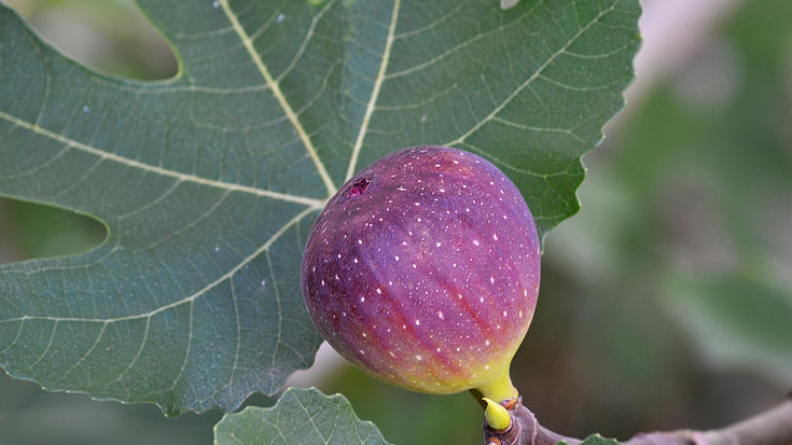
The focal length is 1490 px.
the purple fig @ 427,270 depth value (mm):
268
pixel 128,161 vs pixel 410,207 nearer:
pixel 410,207
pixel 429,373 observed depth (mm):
275
